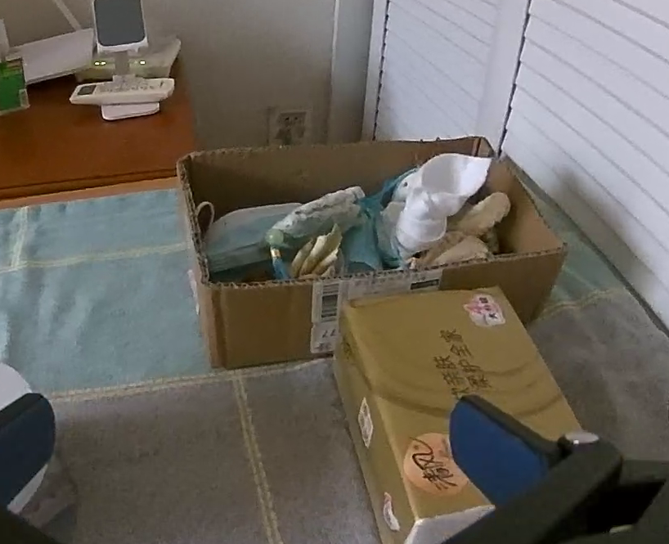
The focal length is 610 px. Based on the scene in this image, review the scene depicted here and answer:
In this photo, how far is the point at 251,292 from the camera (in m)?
0.311

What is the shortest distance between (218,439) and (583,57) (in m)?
0.419

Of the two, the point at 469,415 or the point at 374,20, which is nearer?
the point at 469,415

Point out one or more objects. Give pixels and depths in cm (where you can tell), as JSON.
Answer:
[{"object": "wooden nightstand", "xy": [30, 156], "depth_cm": 62.9}, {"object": "yellow tissue pack", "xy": [439, 402]}, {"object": "open cardboard box", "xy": [259, 316], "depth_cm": 32.4}]

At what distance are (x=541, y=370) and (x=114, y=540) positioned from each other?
8.82 inches

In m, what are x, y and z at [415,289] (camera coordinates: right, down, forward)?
(0.045, 0.010, 0.339)

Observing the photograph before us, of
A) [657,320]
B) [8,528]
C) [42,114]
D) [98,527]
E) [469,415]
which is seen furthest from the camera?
[42,114]

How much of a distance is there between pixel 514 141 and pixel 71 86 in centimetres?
60.0

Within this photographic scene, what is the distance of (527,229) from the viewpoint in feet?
1.310

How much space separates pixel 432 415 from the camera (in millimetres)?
262

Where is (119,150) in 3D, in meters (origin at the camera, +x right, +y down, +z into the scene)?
(-0.241, -0.137, 0.650)

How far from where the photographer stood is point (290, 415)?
1.080ft

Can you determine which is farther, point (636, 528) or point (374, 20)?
point (374, 20)

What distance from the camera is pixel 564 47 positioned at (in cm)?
49.0

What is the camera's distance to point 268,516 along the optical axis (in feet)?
0.922

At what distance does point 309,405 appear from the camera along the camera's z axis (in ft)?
1.104

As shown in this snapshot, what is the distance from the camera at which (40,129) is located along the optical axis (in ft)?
2.227

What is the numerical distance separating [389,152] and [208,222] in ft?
0.460
